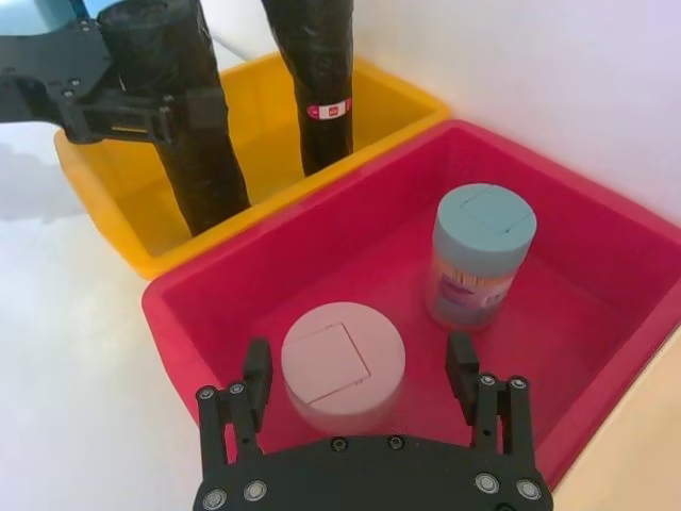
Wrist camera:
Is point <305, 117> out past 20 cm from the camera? yes
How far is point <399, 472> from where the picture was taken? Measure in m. 0.102 m
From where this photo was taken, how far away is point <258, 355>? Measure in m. 0.164 m
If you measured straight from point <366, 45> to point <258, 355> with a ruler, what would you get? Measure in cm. 29.7 cm
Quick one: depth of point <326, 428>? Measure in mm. 160 mm
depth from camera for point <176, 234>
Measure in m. 0.328 m
